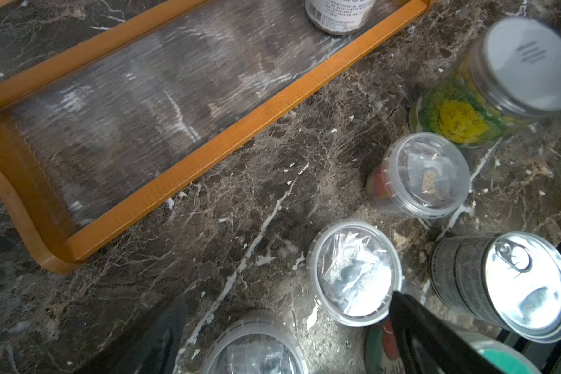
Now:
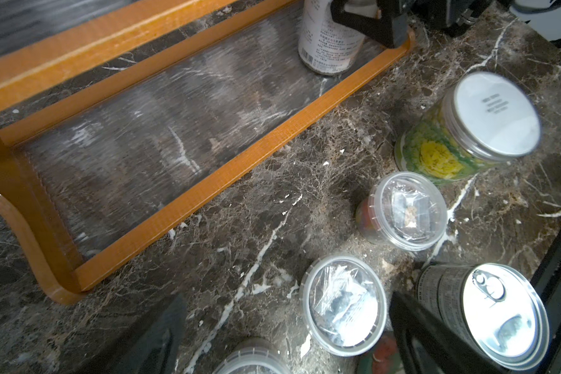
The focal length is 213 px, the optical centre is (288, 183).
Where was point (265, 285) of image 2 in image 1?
[270, 256]
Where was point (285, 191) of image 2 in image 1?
[290, 159]
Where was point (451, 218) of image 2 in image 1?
[470, 188]
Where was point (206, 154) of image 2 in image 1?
[205, 120]
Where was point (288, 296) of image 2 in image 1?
[294, 268]
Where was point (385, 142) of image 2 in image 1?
[398, 108]
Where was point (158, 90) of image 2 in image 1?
[152, 51]
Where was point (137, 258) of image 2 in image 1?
[135, 228]
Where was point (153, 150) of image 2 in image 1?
[148, 115]
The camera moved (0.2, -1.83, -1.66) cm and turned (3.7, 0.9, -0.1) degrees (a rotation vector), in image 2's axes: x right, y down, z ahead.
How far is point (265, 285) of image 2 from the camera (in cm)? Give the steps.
Match in image 1: (270, 256)
Lens distortion: small, but non-square pixels can throw off triangulation
Estimated depth ≈ 22.3 cm
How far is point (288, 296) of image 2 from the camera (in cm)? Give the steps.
Match in image 1: (294, 268)
Lens distortion: small, but non-square pixels can throw off triangulation
Estimated depth ≈ 22.2 cm
